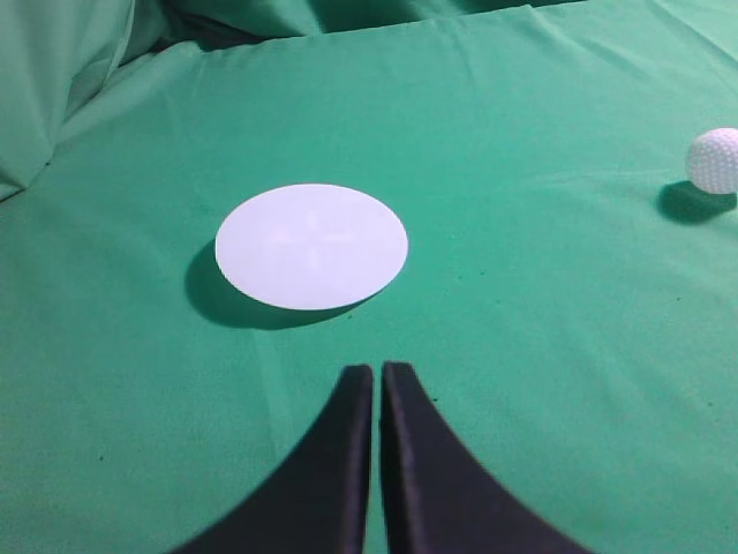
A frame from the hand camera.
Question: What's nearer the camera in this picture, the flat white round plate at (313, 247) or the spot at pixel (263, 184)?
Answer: the flat white round plate at (313, 247)

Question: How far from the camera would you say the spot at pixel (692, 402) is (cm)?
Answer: roughly 23.1 cm

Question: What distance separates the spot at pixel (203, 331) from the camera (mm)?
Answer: roughly 283 mm

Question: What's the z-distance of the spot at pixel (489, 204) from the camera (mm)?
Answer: roughly 342 mm

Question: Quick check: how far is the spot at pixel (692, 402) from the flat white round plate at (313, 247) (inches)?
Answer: roughly 7.7 in

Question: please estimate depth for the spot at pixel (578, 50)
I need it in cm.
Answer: roughly 48.9 cm

